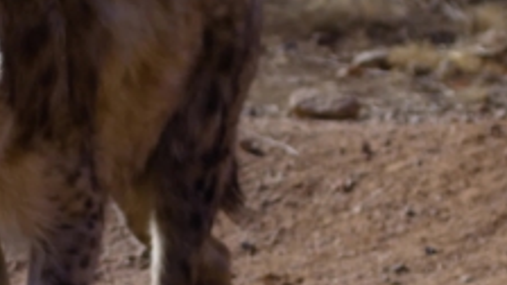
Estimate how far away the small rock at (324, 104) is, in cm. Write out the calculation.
Edge pixels: (287, 102), (361, 107)
True size: about 36.2 cm
Size in pixels = sqrt((361 - 287)^2 + (107 - 102)^2) = 74 px
Focal length: about 1560 px
Distance from the camera = focal length * true size / size in pixels = 1560 * 36.2 / 74 = 763.1 cm
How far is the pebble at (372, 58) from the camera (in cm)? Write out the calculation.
Edge pixels: (350, 63), (389, 62)
True size: about 21.8 cm
Size in pixels = sqrt((389 - 350)^2 + (63 - 62)^2) = 39 px
Distance from the camera = focal length * true size / size in pixels = 1560 * 21.8 / 39 = 872.0 cm
